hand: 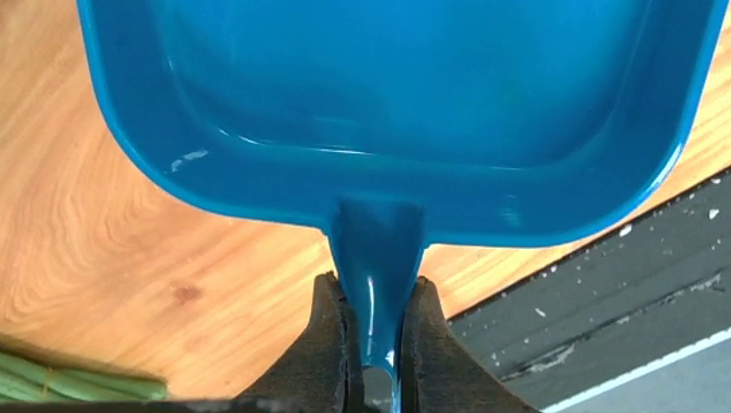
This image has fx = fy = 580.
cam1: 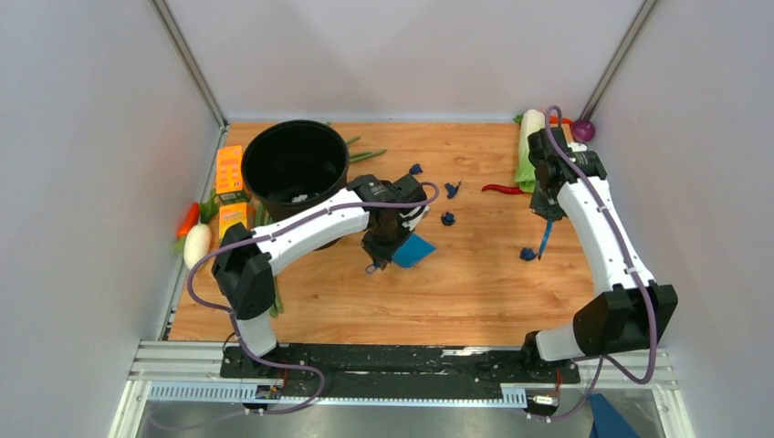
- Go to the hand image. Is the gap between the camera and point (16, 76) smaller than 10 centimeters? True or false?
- False
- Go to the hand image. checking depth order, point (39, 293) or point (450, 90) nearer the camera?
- Point (450, 90)
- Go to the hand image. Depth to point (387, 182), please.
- Approximately 13 centimeters
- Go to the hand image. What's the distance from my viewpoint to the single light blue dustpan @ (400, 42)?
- Approximately 12 centimeters
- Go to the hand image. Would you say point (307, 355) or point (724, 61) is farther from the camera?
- Point (724, 61)
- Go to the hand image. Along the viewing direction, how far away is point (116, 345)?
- Approximately 35 centimeters
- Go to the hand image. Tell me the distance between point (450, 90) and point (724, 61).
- Approximately 18 centimeters
